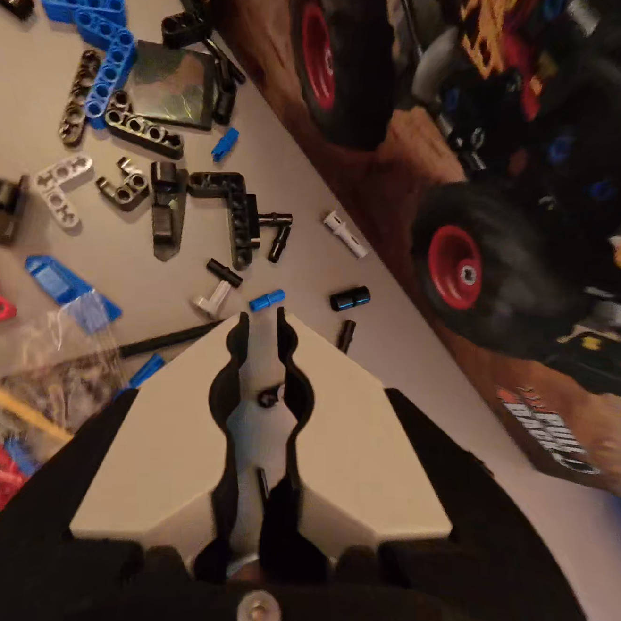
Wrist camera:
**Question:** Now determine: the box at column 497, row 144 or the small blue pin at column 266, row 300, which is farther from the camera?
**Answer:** the small blue pin

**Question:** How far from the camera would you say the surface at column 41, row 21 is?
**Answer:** roughly 6 inches

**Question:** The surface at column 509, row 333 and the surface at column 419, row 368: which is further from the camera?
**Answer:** the surface at column 419, row 368

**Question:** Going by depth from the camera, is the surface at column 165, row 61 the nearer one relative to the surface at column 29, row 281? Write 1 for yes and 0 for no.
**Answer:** 0

